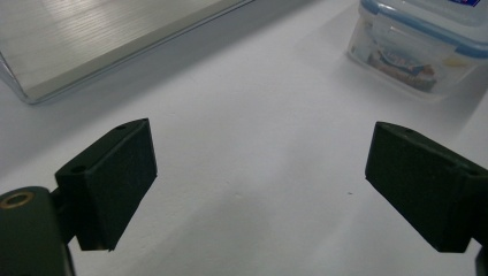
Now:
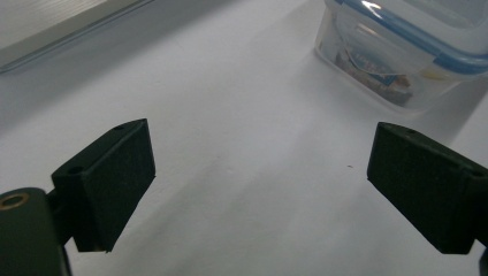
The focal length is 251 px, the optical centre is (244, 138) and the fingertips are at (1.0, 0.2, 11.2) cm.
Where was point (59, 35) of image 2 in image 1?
[88, 70]
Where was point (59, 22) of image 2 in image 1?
[89, 60]
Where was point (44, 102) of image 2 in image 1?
[71, 130]
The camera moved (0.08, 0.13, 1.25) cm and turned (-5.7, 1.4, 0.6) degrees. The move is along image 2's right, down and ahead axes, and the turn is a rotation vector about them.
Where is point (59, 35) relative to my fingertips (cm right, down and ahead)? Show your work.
In image 1: (88, 70)
Lens distortion: small
With the camera's turn undone = (88, 70) rotated by (5.7, -1.4, -0.6) degrees = (73, 43)
Disparity in x = 73 - 59 = 14 px
Pixels from centre = 73 - 244 = -171 px
Depth = (focal length * move right - pixels from centre * move ahead) / disparity = (251 * 0.08 - (-171) * 1.25) / 14 = (20.08 - (-213.75)) / 14 = 233.83 / 14 = 16.7 cm
Right of the camera: about -12.5 cm
Down from the camera: about -7.0 cm
Offset = (right, down, depth) - fingertips = (-12.5, -7.0, 16.7) - (1.0, 0.2, 11.2) = (-13.5, -7.2, 5.5) cm
Between the fingers? no
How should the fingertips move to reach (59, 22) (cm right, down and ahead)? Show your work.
In image 1: (89, 60)
Lens distortion: small
With the camera's turn undone = (89, 60) rotated by (5.7, -1.4, -0.6) degrees = (73, 32)
Disparity in x = 73 - 59 = 14 px
Pixels from centre = 73 - 244 = -171 px
Depth = (focal length * move right - pixels from centre * move ahead) / disparity = (251 * 0.08 - (-171) * 1.25) / 14 = (20.08 - (-213.75)) / 14 = 233.83 / 14 = 16.7 cm
Right of the camera: about -12.5 cm
Down from the camera: about -7.8 cm
Offset = (right, down, depth) - fingertips = (-12.5, -7.8, 16.7) - (1.0, 0.2, 11.2) = (-13.5, -8.0, 5.5) cm
Between the fingers? no
